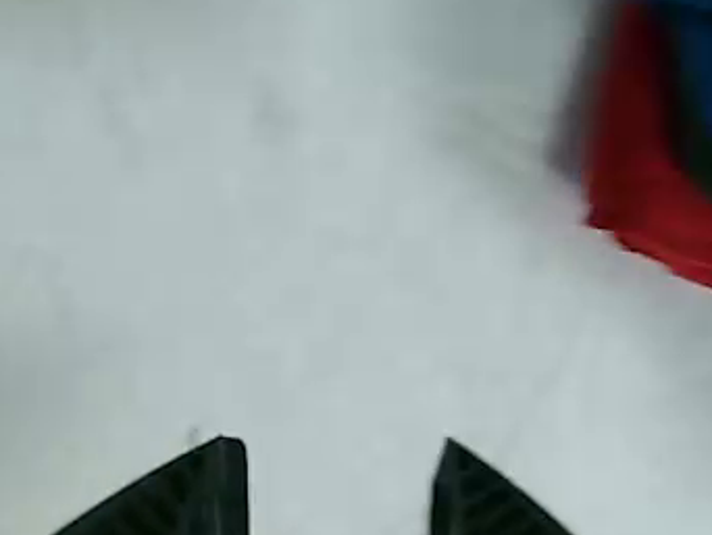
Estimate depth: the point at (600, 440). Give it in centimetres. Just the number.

22.5

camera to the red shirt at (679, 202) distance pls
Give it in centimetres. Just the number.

18.1

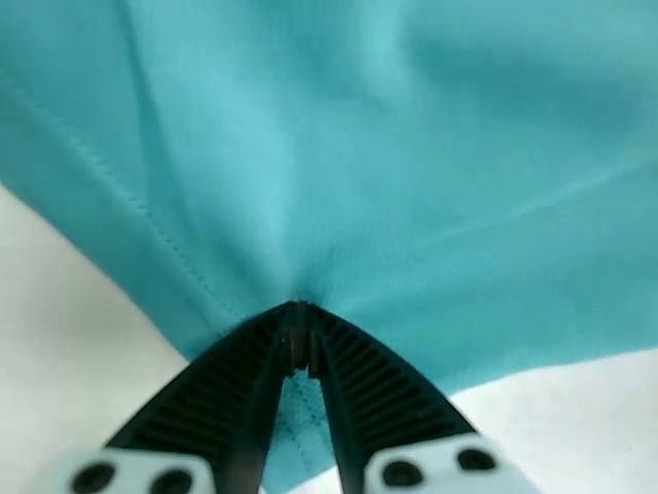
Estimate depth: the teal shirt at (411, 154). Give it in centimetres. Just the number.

12.1

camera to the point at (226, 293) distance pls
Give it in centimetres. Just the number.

12.8

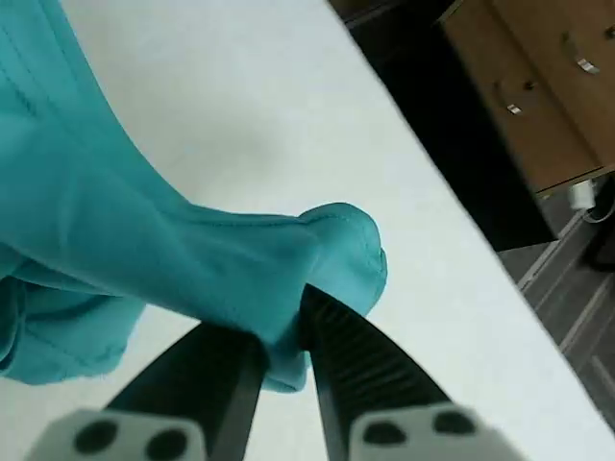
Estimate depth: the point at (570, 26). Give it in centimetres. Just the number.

100.1

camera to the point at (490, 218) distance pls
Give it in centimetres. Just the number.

115.2

